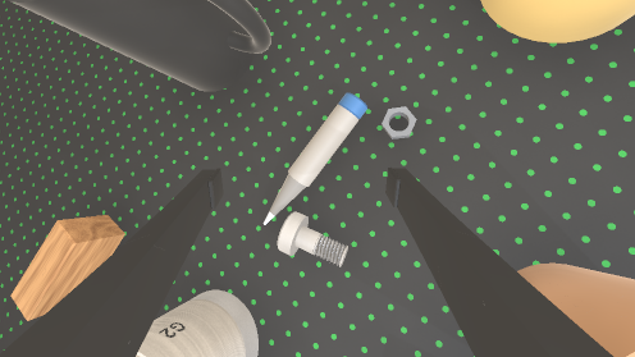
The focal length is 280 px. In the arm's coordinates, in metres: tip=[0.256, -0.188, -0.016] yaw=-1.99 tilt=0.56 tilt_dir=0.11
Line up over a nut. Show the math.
Nut: pixel (402, 114)
Spot straight below the gripper: (320, 180)
Offset right in the picture ~ 0.050 m
Offset up in the picture ~ 0.036 m
Picture right, in the arm's axes = (cos(yaw), sin(yaw)) = (cos(-1.99), sin(-1.99)) = (-0.407, -0.913)
Picture up, in the arm's axes = (-sin(yaw), cos(yaw)) = (0.913, -0.407)
Move = offset right * picture right + offset up * picture up = 0.050 * (-0.407, -0.913) + 0.036 * (0.913, -0.407) = (0.013, -0.060) m
New position = tip + move = (0.256, -0.188) + (0.013, -0.060) = (0.269, -0.248) m
Distance to move = sqrt(0.013**2 + (-0.060)**2) = 0.061 m
Lined up before the move (within 0.02 m)? 0.061 >= 0.02, so no
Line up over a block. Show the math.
Block: pixel (65, 261)
Spot straight below the gripper: (320, 180)
Offset right in the picture ~ -0.156 m
Offset up in the picture ~ -0.049 m
Picture right, in the arm's axes = (cos(yaw), sin(yaw)) = (cos(-1.99), sin(-1.99)) = (-0.407, -0.913)
Picture up, in the arm's axes = (-sin(yaw), cos(yaw)) = (0.913, -0.407)
Move = offset right * picture right + offset up * picture up = -0.156 * (-0.407, -0.913) + (-0.049) * (0.913, -0.407) = (0.019, 0.162) m
New position = tip + move = (0.256, -0.188) + (0.019, 0.162) = (0.275, -0.026) m
Distance to move = sqrt(0.019**2 + 0.162**2) = 0.163 m
Lined up before the move (within 0.02 m)? 0.163 >= 0.02, so no
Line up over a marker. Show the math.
Marker: pixel (319, 150)
Spot straight below the gripper: (320, 180)
Offset right in the picture ~ 0.003 m
Offset up in the picture ~ 0.017 m
Picture right, in the arm's axes = (cos(yaw), sin(yaw)) = (cos(-1.99), sin(-1.99)) = (-0.407, -0.913)
Picture up, in the arm's axes = (-sin(yaw), cos(yaw)) = (0.913, -0.407)
Move = offset right * picture right + offset up * picture up = 0.003 * (-0.407, -0.913) + 0.017 * (0.913, -0.407) = (0.014, -0.010) m
New position = tip + move = (0.256, -0.188) + (0.014, -0.010) = (0.270, -0.198) m
Distance to move = sqrt(0.014**2 + (-0.010)**2) = 0.017 m
Lined up before the move (within 0.02 m)? 0.017 < 0.02, so yes
